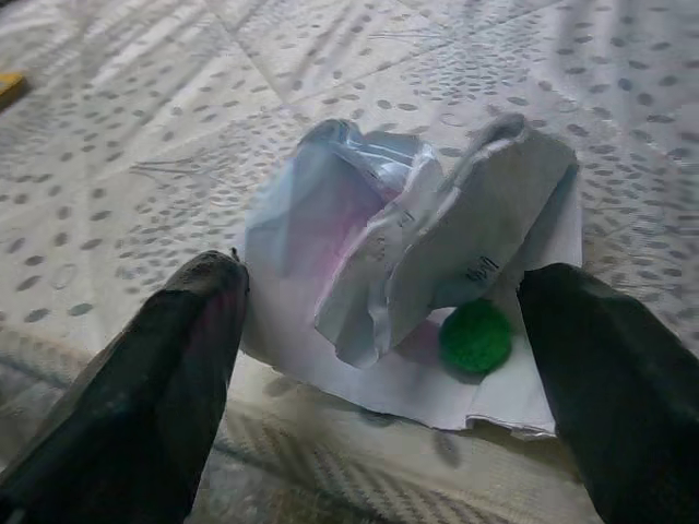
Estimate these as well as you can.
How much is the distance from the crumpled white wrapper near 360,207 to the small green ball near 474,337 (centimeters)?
~4.0 centimeters
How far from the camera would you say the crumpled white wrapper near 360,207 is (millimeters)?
~106 millimeters
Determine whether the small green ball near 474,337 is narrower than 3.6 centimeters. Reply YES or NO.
YES
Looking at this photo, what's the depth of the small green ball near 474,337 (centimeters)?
~9.9 centimeters
